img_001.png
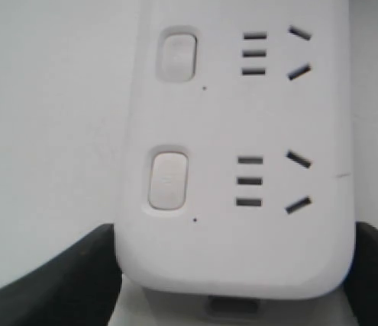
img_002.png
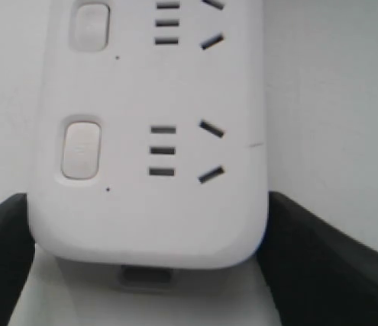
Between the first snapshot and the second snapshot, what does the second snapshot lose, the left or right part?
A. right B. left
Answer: B
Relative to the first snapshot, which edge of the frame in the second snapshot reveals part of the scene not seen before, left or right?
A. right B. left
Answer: A
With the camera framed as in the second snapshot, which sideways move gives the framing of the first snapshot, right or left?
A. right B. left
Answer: B
